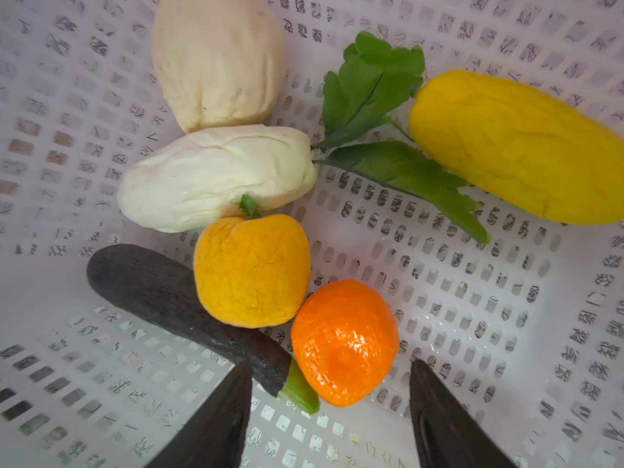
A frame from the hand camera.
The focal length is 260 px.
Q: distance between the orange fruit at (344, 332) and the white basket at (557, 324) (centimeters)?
12.8 cm

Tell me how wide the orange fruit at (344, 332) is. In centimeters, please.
5.7 cm

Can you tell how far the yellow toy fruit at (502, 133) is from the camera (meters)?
0.119 m

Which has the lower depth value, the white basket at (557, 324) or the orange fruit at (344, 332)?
the orange fruit

